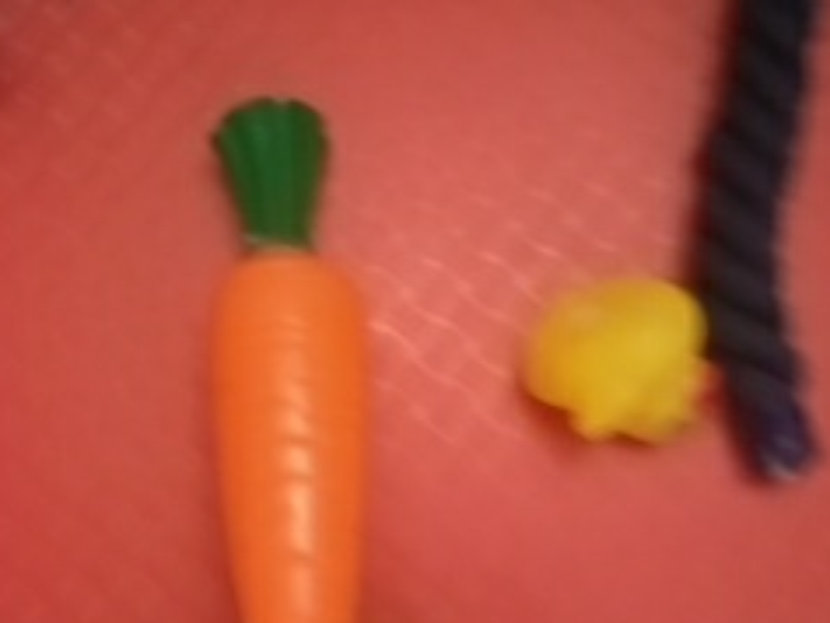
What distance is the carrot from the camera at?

roughly 201 millimeters

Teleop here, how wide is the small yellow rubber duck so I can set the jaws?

roughly 31 millimeters

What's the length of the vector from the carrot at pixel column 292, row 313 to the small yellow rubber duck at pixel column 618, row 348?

roughly 57 millimeters

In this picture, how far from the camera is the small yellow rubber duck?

roughly 202 millimeters

